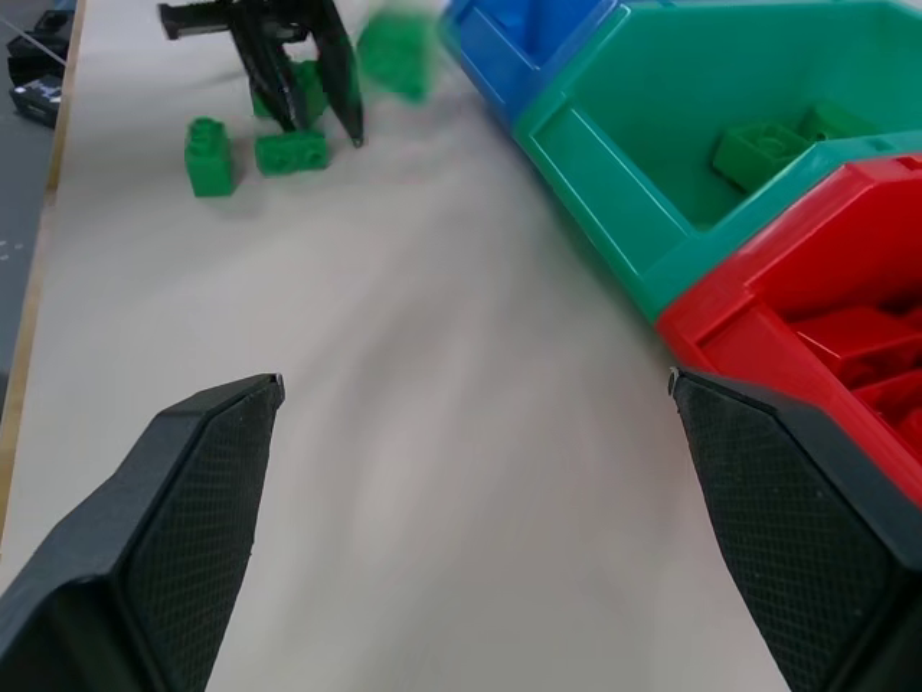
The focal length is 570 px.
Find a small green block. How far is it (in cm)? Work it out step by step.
Position in the image: (209, 159)
Opposite edges: (202, 119), (213, 196)
Apparent size = sqrt((213 - 202)^2 + (196 - 119)^2) = 78 px
Physical size ≈ 3.2 cm
Depth = focal length * physical size / apparent size = 570 * 3.2 / 78 = 23.4 cm
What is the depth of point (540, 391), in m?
0.19
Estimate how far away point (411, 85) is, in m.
0.28
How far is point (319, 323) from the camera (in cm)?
20.7
